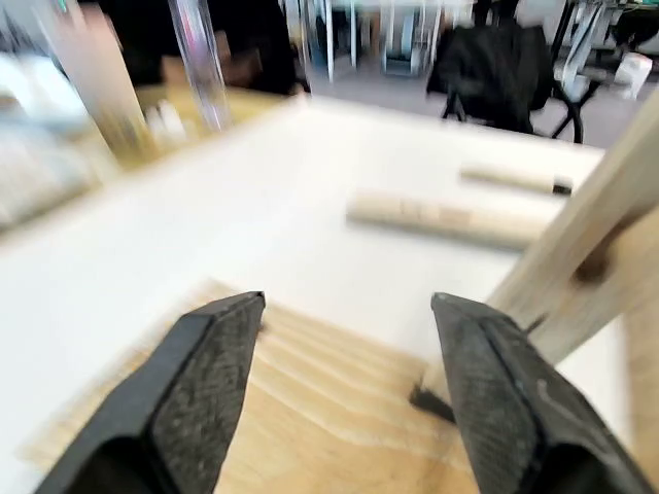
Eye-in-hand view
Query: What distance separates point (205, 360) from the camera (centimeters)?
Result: Roughly 6.5 centimeters.
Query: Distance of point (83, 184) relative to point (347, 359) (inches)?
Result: Just about 15.8 inches.
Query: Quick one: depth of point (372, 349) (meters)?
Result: Estimated at 0.208 meters.
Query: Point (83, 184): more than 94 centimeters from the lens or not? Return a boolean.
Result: False
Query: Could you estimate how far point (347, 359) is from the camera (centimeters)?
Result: It's roughly 20.1 centimeters from the lens.
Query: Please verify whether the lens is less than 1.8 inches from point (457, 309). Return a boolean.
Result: False
